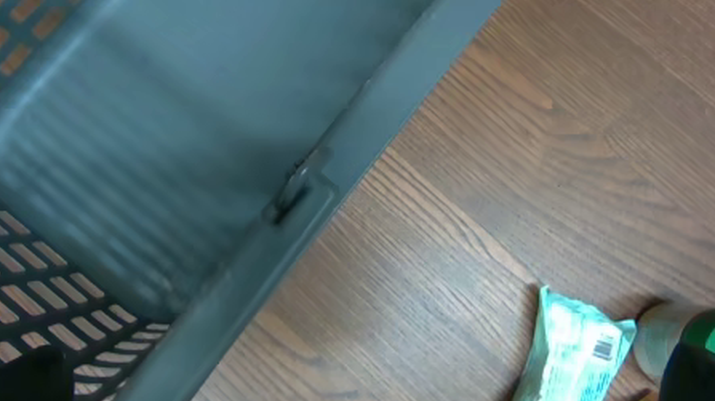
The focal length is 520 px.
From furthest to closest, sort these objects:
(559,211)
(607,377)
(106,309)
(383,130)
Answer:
(559,211) > (607,377) > (106,309) > (383,130)

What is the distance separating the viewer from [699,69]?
445 millimetres

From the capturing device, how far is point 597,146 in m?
0.434

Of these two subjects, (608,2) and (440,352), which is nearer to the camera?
(440,352)

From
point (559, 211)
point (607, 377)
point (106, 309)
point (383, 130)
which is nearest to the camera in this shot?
point (383, 130)

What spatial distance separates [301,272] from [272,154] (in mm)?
96

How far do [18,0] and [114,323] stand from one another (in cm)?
22.7

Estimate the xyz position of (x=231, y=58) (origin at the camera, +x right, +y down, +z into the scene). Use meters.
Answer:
(-0.099, -0.111, 0.403)

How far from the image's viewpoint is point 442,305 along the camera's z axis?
0.414 meters

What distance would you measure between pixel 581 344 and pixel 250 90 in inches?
12.46

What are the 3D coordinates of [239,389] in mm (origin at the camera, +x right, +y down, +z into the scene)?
(-92, 146, 401)

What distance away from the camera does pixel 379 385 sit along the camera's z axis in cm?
40.5

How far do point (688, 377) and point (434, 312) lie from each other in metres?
0.330

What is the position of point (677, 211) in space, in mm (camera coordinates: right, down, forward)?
(264, 9, 430)

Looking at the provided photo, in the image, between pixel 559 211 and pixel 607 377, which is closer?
pixel 607 377

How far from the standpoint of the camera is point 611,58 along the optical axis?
0.443 meters

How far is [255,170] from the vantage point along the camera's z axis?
39.5cm

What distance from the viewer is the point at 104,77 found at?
0.396m

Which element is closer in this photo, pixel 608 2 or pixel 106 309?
pixel 106 309

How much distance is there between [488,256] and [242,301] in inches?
11.91

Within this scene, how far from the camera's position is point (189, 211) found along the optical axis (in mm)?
389

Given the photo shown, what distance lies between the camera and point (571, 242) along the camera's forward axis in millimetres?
423

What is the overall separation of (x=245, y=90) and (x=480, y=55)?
0.198m
